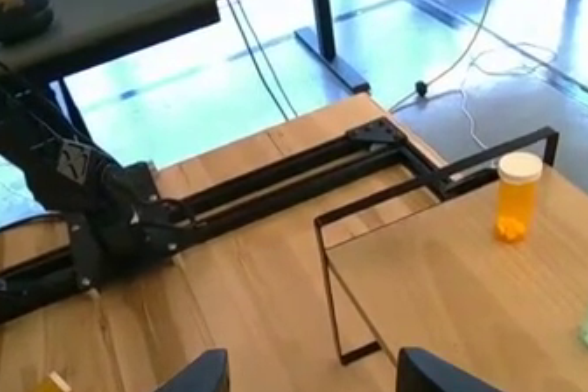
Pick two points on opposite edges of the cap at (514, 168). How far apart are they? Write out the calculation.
Real size ~ 2.7 cm
Edges: (497, 168), (541, 168)
Apparent size = 541 - 497 = 44 px
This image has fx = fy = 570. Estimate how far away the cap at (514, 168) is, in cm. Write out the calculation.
Distance from the camera = focal length * real size / apparent size = 570 * 2.7 / 44 = 35.0 cm
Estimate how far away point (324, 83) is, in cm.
257.9
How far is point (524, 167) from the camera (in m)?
0.370
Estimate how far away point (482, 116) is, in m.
2.184
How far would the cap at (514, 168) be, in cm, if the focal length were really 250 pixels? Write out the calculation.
Distance from the camera = focal length * real size / apparent size = 250 * 2.7 / 44 = 15.3 cm
